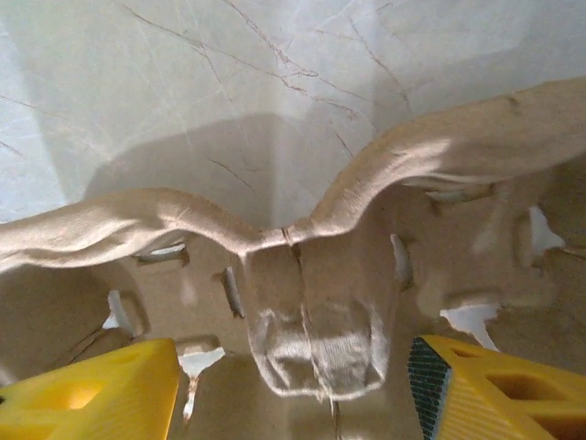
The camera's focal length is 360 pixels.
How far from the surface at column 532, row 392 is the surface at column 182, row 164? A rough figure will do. Between the surface at column 182, row 164 and the surface at column 532, row 392, the distance is 11 centimeters.
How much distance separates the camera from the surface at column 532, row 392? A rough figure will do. The range from the camera to the surface at column 532, row 392 is 7 centimeters.
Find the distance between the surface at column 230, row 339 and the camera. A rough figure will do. The surface at column 230, row 339 lies at roughly 14 centimeters from the camera.
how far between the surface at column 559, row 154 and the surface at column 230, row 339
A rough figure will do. Taking depth into account, the surface at column 559, row 154 and the surface at column 230, row 339 are 12 centimeters apart.
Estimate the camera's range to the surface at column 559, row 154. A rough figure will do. The depth at the surface at column 559, row 154 is 8 centimeters.
